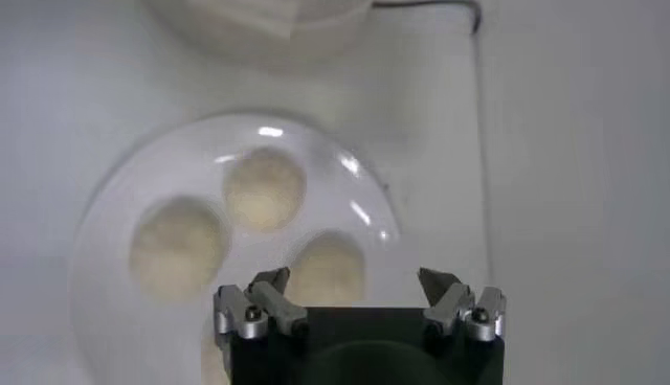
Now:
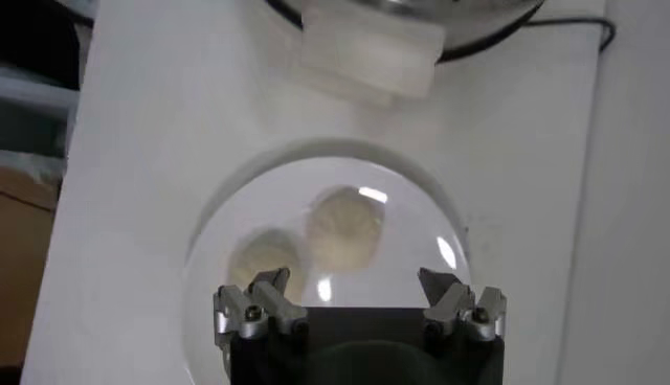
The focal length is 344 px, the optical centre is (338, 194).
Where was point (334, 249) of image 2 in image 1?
[255, 214]
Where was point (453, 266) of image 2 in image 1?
[380, 221]
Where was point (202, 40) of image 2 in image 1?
out of view
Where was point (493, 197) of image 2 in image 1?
[411, 157]
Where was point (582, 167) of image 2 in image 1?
[486, 128]
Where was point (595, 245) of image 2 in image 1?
[508, 197]
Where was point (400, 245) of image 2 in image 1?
[324, 205]
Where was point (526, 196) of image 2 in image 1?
[441, 155]
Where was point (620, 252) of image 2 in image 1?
[529, 198]
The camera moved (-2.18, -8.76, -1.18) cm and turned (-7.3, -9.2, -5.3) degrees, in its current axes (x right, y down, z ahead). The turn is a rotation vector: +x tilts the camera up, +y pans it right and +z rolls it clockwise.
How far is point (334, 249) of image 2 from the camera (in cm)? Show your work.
Match in image 1: (255, 214)
Lens distortion: small
With the camera's turn undone = (255, 214) rotated by (7.3, 9.2, 5.3) degrees = (312, 165)
Shift in y = 165 - 249 = -84 px
Pixels from centre = 165 - 194 = -29 px
Depth = (focal length × move down - pixels from centre × move ahead) / shift = (344 × (-8.76) - (-29) × (-1.18)) / (-84) = (-3013.44 - 34.22) / (-84) = -3047.66 / (-84) = 36.3 cm
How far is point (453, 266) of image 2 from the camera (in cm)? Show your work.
Match in image 1: (380, 221)
Lens distortion: small
With the camera's turn undone = (380, 221) rotated by (7.3, 9.2, 5.3) degrees = (437, 184)
Shift in y = 184 - 266 = -82 px
Pixels from centre = 184 - 194 = -10 px
Depth = (focal length × move down - pixels from centre × move ahead) / shift = (344 × (-8.76) - (-10) × (-1.18)) / (-82) = (-3013.44 - 11.8) / (-82) = -3025.24 / (-82) = 36.9 cm
